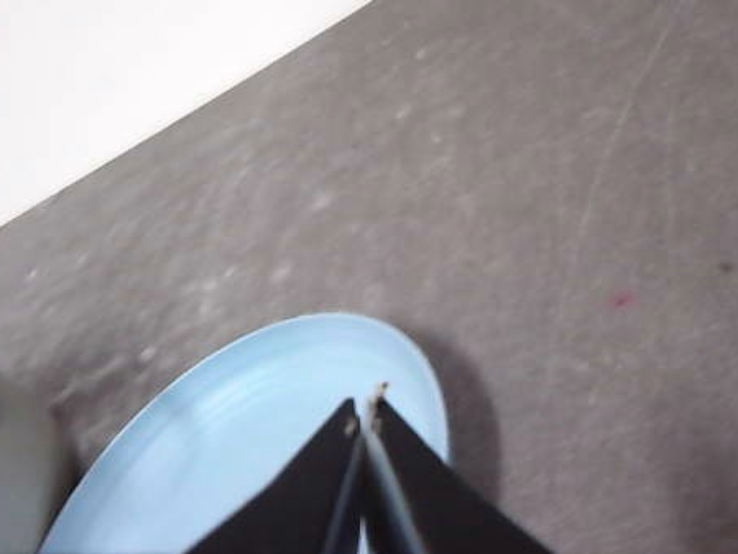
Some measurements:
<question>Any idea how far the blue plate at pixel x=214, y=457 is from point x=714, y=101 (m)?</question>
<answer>0.276 metres</answer>
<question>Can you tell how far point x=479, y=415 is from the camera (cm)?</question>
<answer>27.9 centimetres</answer>
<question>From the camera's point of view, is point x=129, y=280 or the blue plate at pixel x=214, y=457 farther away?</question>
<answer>point x=129, y=280</answer>
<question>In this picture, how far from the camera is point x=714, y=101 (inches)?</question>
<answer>12.9 inches</answer>
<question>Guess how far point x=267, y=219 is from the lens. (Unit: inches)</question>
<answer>19.8 inches</answer>
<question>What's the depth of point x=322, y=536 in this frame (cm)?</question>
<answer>8.3 centimetres</answer>
